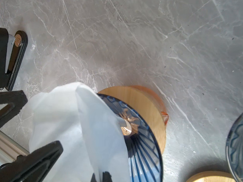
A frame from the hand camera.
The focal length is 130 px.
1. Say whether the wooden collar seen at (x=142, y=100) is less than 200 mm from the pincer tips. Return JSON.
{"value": true}
